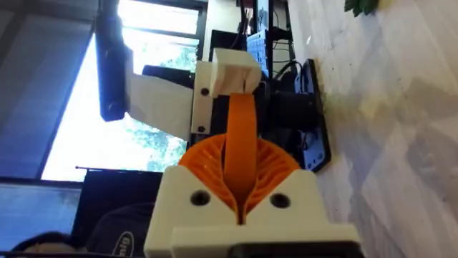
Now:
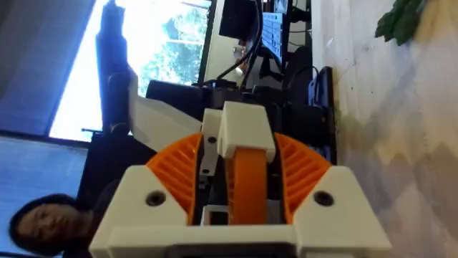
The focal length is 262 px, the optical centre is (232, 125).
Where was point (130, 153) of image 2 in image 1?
[124, 187]
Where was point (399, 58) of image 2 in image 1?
[368, 28]
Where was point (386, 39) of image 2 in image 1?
[355, 15]
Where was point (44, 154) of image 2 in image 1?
[36, 198]
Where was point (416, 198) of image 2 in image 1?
[401, 136]
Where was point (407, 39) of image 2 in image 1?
[372, 8]
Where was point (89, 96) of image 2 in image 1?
[82, 136]
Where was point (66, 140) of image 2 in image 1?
[59, 182]
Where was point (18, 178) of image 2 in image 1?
[7, 226]
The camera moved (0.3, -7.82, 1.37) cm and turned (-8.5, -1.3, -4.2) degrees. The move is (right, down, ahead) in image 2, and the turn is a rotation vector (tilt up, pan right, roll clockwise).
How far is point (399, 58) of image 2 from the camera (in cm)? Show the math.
Match in image 1: (368, 28)
Lens distortion: small
With the camera's turn undone = (368, 28) rotated by (8.5, 1.3, 4.2) degrees = (394, -9)
Disparity in y = -9 - 58 = -67 px
Pixels from centre = -9 - 125 = -134 px
Depth = (focal length * move down - pixels from centre * move ahead) / disparity = (262 * (-7.82) - (-134) * 1.37) / (-67) = (-2048.84 - (-183.58)) / (-67) = -1865.26 / (-67) = 27.8 cm
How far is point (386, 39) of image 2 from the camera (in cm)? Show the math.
Match in image 1: (355, 15)
Lens distortion: small
With the camera's turn undone = (355, 15) rotated by (8.5, 1.3, 4.2) degrees = (382, -25)
Disparity in y = -25 - 39 = -64 px
Pixels from centre = -25 - 125 = -150 px
Depth = (focal length * move down - pixels from centre * move ahead) / disparity = (262 * (-7.82) - (-150) * 1.37) / (-64) = (-2048.84 - (-205.5)) / (-64) = -1843.34 / (-64) = 28.8 cm
